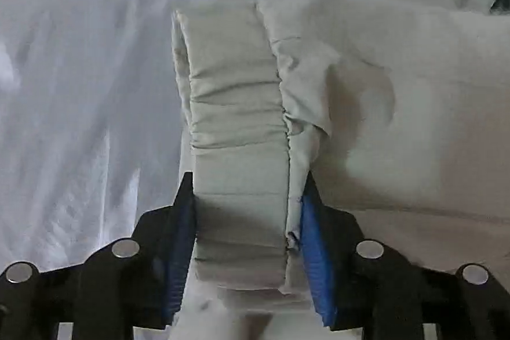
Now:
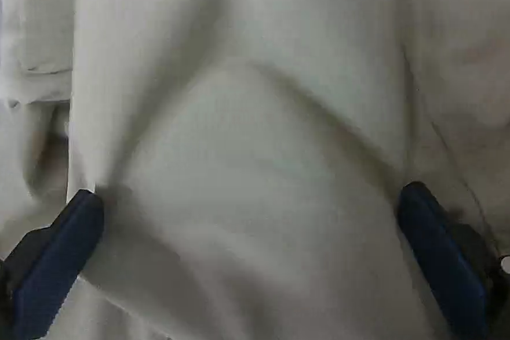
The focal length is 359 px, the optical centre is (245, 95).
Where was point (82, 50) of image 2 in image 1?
hidden
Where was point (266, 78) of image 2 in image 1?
out of view
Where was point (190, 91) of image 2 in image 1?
out of view
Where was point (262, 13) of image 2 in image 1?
hidden
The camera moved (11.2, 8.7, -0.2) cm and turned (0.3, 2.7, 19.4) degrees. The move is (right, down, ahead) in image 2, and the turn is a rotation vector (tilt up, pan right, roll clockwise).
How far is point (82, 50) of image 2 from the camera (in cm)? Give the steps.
In image 1: hidden, so can't triangulate
Depth by eye ≈ 11.2 cm
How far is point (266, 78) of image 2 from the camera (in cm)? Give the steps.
In image 1: out of view, so can't triangulate
Depth by eye ≈ 10.1 cm
